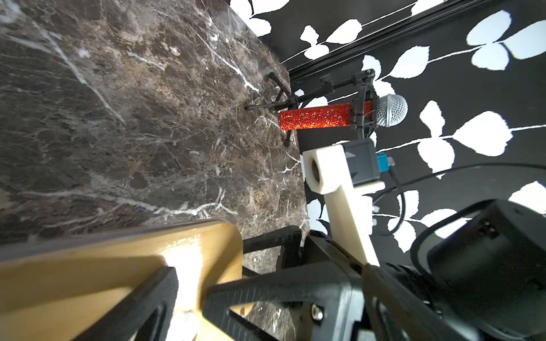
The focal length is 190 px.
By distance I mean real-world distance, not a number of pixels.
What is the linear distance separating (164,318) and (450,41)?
2.597 feet

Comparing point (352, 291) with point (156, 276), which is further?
point (352, 291)

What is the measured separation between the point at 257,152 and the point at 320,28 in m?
0.404

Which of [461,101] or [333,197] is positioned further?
[461,101]

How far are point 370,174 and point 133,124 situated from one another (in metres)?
0.226

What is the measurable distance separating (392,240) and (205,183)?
593 mm

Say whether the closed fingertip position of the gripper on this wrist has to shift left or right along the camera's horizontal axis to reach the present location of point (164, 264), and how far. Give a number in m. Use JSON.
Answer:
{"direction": "left", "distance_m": 0.052}

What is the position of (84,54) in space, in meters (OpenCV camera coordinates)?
(-0.166, -0.093, 0.172)

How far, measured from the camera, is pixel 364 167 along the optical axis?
0.435ft

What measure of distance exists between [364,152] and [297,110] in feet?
0.963

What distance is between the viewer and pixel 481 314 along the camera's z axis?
0.369ft

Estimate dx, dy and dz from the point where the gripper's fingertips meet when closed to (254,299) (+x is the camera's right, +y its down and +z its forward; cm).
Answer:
(-0.8, 2.2, 1.4)

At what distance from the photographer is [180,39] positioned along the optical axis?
0.272m

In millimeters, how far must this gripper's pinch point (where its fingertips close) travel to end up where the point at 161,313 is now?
49

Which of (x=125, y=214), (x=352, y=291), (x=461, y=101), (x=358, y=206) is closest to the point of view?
(x=352, y=291)

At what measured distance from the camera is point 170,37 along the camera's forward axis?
25.8 centimetres

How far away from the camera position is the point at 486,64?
1.588 feet

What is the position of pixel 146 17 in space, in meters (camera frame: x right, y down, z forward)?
(-0.147, -0.168, 0.231)

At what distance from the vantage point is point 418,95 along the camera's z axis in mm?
554

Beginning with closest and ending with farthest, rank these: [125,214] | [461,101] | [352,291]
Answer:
[352,291], [125,214], [461,101]

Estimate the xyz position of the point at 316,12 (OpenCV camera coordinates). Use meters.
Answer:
(0.125, -0.367, 0.490)

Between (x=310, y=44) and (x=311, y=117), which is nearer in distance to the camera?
(x=311, y=117)

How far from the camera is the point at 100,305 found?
0.077 metres

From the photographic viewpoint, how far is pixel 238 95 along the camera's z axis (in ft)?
1.242

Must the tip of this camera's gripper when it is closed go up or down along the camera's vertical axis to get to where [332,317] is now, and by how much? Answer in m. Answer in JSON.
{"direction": "down", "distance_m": 0.026}

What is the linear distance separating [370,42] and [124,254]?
2.483 feet

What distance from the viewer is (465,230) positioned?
13.0 cm
